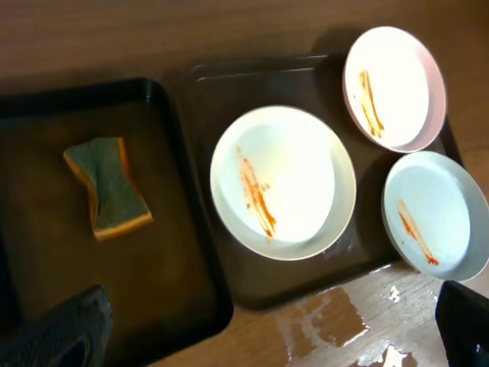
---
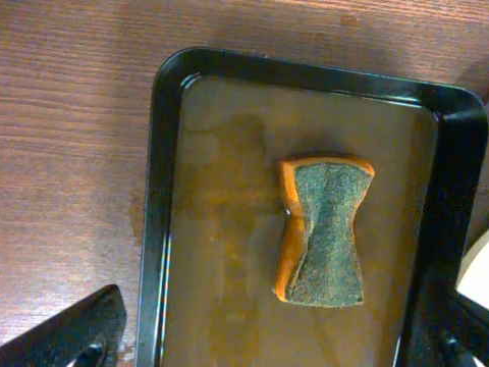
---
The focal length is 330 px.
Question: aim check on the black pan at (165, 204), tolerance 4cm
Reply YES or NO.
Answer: NO

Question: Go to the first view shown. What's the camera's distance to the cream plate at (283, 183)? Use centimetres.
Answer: 41.5

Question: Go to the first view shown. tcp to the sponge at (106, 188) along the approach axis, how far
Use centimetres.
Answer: 21.8

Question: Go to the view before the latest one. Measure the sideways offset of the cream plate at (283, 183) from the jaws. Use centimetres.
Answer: right 0.8

